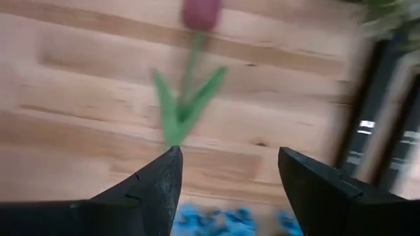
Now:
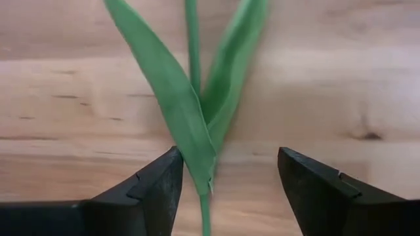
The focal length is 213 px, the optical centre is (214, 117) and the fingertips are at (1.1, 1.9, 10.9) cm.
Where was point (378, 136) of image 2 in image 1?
[264, 144]
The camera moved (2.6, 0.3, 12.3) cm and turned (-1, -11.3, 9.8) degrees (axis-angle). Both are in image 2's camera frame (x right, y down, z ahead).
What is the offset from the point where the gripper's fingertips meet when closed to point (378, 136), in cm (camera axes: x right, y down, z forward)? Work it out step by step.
In image 1: (264, 144)
Lens distortion: small
With the camera's turn undone = (264, 144) rotated by (1, 11.3, -9.8) degrees = (315, 129)
Shift in x = 315 - 378 = -63 px
Pixels from centre = 315 - 214 = 101 px
Depth = (focal length * move right - pixels from centre * move ahead) / shift = (213 * 2.6 - 101 * 12.3) / (-63) = (553.8 - 1242.3) / (-63) = -688.5 / (-63) = 10.9 cm
Right of the camera = (x - centre x) * depth / focal length = (378 - 214) * 10.9 / 213 = 8.4 cm
Down from the camera = (y - centre y) * depth / focal length = (136 - 117) * 10.9 / 213 = 1.0 cm
Offset = (right, down, depth) - fingertips = (8.4, 1.0, 10.9) - (1.1, 1.9, 10.9) = (7.3, -0.9, 0.0) cm
If I closed now, would that point be between the fingertips? no
